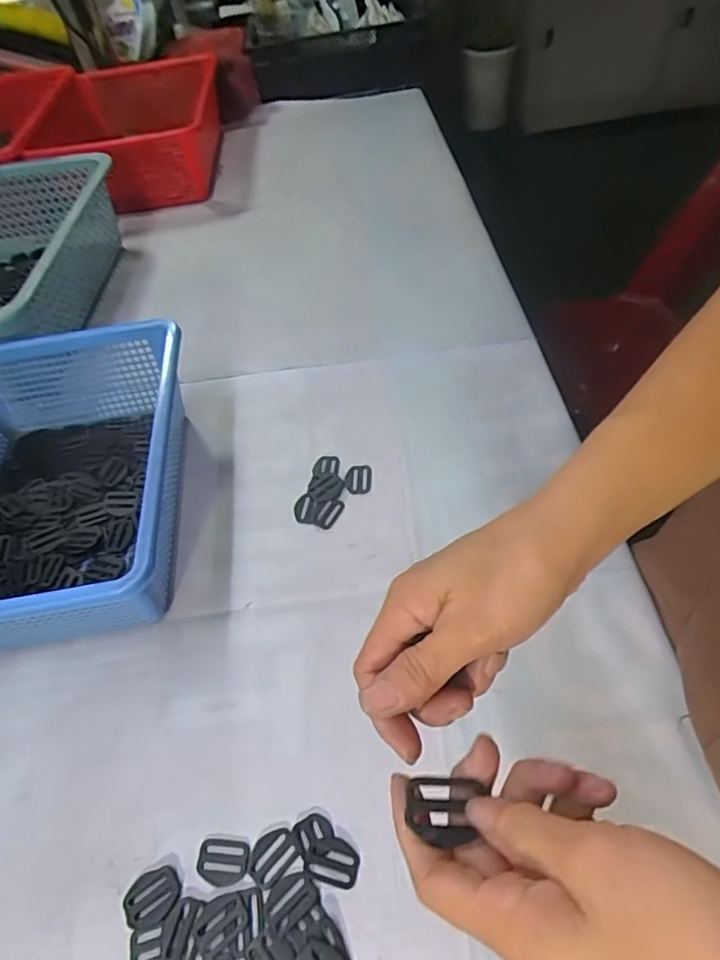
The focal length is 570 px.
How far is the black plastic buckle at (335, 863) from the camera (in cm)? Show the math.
Opposite edges: (303, 860), (360, 860)
True size ≈ 3.5 cm
Apparent size = 360 - 303 = 57 px
Distance from the camera = focal length × true size / apparent size = 570 × 3.5 / 57 = 35.0 cm
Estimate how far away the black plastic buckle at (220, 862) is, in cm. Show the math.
Opposite edges: (197, 862), (248, 862)
True size ≈ 3.2 cm
Apparent size = 248 - 197 = 51 px
Distance from the camera = focal length × true size / apparent size = 570 × 3.2 / 51 = 35.8 cm
